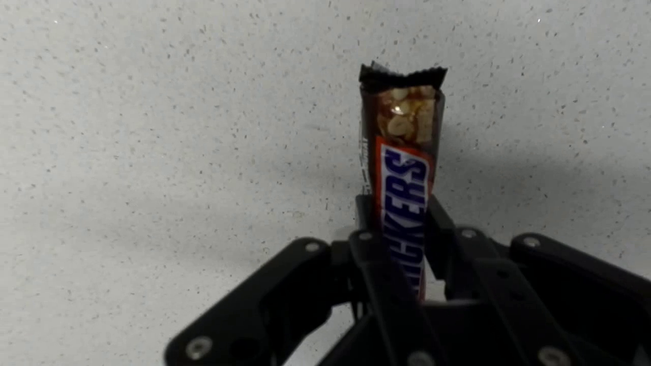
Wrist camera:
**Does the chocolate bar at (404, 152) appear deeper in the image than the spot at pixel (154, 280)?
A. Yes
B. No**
B

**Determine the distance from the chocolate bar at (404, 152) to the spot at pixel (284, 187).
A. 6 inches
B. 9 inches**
A

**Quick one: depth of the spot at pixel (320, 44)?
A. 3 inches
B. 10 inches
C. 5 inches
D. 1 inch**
B

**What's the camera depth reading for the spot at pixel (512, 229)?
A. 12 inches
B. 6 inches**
A

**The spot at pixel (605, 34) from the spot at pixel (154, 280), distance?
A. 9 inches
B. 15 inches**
B

